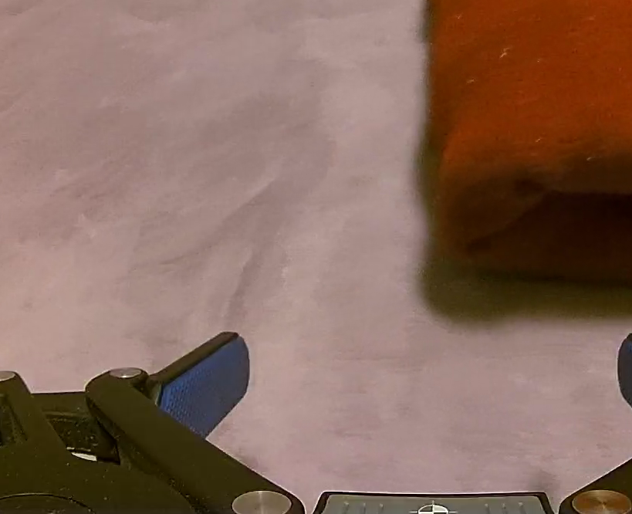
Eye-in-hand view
**Question:** camera to the spot at [165, 192] distance pls
No need to be exact.
**Answer:** 29 centimetres

**Question:** So how far away from us is the spot at [3, 28] in this picture? No need to be exact.
**Answer:** 38 centimetres

**Question:** How far away does the spot at [575, 377] sit from the point where this was shot? No need to be exact.
**Answer:** 22 centimetres

**Question:** Could you work out the distance between the spot at [218, 502] and the spot at [172, 66]? No need to be exact.
**Answer:** 31 centimetres

**Question:** What's the as-the-crow-flies distance from the spot at [165, 192] to the spot at [358, 147]? No need to be exact.
**Answer:** 10 centimetres

